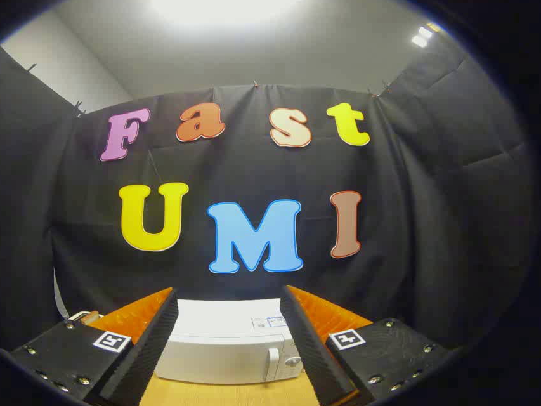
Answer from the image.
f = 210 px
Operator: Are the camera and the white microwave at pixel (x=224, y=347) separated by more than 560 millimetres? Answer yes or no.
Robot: No
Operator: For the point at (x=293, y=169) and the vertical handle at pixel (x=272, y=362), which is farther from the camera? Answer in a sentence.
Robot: Measured from the camera, the farther of the point at (x=293, y=169) and the vertical handle at pixel (x=272, y=362) is the point at (x=293, y=169).
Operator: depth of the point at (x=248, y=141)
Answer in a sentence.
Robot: The camera depth at the point at (x=248, y=141) is 824 millimetres.
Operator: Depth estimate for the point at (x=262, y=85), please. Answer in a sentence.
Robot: Looking through the camera, the point at (x=262, y=85) is about 943 millimetres away.
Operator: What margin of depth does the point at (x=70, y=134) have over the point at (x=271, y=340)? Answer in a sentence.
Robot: Behind the point at (x=271, y=340), at a greater camera distance, sits the point at (x=70, y=134), by 346 millimetres.
